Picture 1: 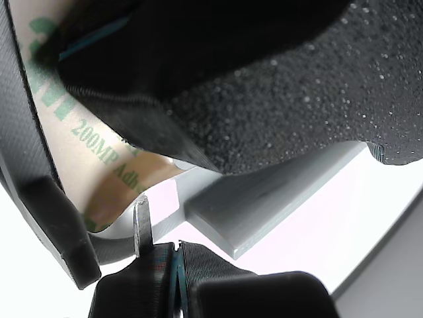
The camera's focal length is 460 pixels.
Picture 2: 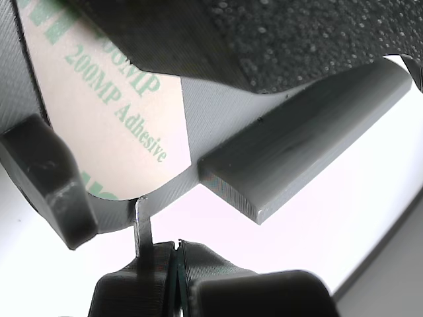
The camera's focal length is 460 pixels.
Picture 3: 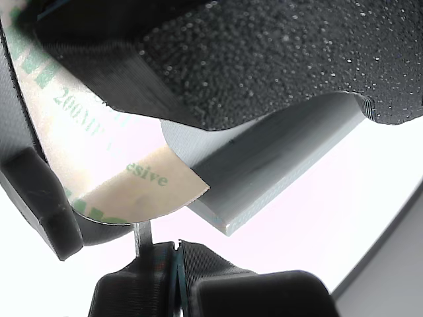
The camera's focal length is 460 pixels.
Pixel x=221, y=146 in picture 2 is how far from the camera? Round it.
12 centimeters
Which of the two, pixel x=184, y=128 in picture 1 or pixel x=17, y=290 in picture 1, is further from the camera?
pixel x=17, y=290 in picture 1
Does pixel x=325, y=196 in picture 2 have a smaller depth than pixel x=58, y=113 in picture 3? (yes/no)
no
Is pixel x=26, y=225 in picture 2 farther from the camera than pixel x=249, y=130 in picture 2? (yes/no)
yes
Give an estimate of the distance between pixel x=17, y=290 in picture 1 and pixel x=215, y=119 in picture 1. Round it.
15 centimeters
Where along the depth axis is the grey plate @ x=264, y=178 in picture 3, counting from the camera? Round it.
13 centimeters
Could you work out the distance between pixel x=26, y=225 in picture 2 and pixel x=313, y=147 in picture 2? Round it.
10 centimeters
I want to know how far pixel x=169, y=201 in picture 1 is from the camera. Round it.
13 centimeters
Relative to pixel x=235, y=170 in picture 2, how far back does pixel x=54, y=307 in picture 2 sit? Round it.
7 centimeters
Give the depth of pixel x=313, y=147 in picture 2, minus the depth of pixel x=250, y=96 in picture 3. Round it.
5 centimeters
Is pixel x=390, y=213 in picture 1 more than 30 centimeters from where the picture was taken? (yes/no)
yes
